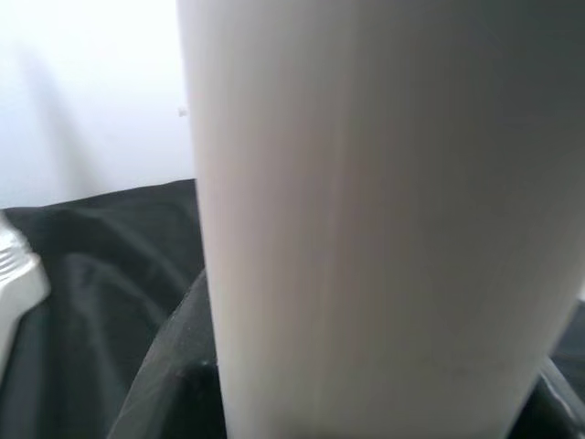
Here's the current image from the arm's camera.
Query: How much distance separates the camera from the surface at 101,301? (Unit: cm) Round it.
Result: 39 cm.
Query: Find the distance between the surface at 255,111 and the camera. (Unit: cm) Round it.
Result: 5 cm.
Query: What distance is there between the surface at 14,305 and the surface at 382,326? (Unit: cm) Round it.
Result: 42 cm.
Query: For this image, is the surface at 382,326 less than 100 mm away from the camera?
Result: Yes.
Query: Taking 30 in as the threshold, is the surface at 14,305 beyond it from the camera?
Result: No.
